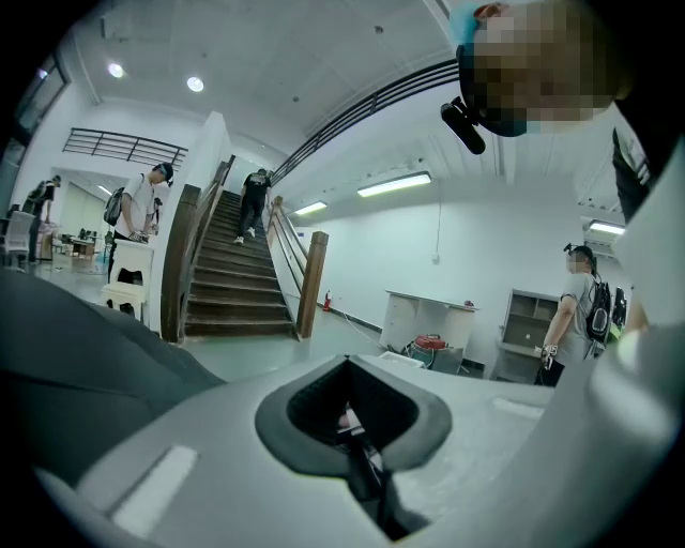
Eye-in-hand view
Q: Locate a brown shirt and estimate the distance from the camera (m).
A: No brown shirt in view, so I can't say.
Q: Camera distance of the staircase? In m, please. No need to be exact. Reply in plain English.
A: Around 1.8 m.
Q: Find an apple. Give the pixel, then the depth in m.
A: I can't spot any apple.
